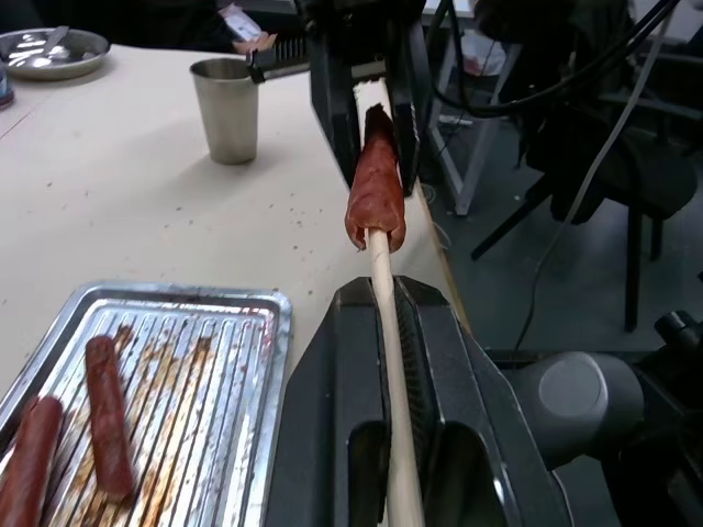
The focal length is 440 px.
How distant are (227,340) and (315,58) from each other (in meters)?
0.165

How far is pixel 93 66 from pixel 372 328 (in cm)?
66.1

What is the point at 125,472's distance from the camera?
191mm

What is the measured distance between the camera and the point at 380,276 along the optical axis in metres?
0.098

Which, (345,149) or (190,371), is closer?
(345,149)

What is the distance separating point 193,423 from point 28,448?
0.070 meters

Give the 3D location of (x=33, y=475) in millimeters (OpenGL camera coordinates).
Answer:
(-136, -92, -185)

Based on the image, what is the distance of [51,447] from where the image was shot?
0.650 feet

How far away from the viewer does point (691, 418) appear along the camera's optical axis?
0.315m

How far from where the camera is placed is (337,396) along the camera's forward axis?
2.41 inches

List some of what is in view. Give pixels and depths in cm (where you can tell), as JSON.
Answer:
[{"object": "small tapered dull-silver metal cup", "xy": [229, 109], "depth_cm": 39.6}, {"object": "thin pale wooden skewer", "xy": [386, 329]}]

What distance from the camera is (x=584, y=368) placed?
0.385 metres

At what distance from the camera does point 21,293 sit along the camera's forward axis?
270 millimetres

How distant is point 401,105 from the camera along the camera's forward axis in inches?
6.16

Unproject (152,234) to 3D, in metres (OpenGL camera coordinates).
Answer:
(-0.150, 0.023, -0.330)

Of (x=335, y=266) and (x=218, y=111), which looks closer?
(x=335, y=266)

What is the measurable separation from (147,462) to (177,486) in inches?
0.78

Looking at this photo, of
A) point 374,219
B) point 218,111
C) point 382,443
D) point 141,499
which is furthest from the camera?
point 218,111
